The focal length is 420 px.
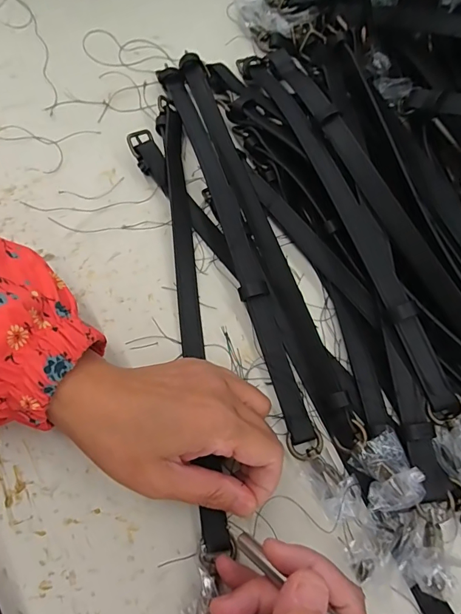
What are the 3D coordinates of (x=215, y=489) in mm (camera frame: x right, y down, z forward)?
(-9, 103, 231)

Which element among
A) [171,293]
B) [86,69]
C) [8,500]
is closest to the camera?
[8,500]

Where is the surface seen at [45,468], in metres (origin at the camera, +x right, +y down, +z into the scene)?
(-0.119, 0.104, 0.261)

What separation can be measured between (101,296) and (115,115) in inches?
6.78

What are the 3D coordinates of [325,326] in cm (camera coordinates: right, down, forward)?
(6.9, 1.5, 30.8)

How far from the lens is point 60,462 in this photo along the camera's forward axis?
264mm

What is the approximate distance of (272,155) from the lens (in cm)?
33.2

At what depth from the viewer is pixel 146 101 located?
37.6cm

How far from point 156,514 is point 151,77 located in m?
0.364

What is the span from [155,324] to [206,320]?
3.7 centimetres

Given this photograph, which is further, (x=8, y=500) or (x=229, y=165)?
(x=229, y=165)

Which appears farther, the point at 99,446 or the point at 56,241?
the point at 56,241

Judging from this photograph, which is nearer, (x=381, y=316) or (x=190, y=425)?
(x=190, y=425)

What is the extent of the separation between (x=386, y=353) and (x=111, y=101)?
311 millimetres

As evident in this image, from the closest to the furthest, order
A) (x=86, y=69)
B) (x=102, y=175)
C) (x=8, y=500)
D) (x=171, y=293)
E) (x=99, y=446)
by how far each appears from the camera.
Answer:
1. (x=99, y=446)
2. (x=8, y=500)
3. (x=171, y=293)
4. (x=102, y=175)
5. (x=86, y=69)

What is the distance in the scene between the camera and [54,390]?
8.60 inches

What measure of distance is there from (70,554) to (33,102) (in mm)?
357

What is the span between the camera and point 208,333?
302 millimetres

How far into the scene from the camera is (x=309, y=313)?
1.016 ft

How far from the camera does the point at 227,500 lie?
233 mm

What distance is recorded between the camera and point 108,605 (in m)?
0.238

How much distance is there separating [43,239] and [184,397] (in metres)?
0.183

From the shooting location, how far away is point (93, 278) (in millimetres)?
312
